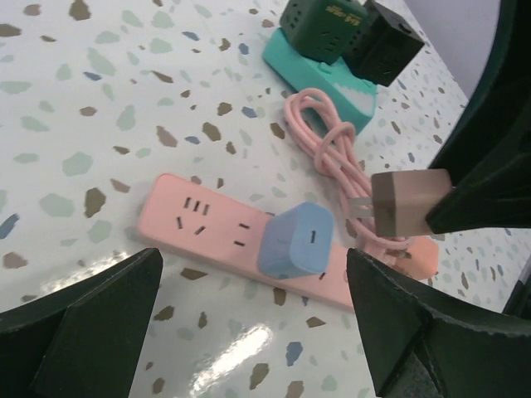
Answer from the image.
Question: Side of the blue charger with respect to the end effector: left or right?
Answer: right

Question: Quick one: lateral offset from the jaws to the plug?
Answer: right 0.089 m

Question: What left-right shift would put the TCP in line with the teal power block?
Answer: right 0.058 m

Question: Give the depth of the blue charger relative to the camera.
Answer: 0.189 m

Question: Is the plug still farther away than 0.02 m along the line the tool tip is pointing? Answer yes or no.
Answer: yes

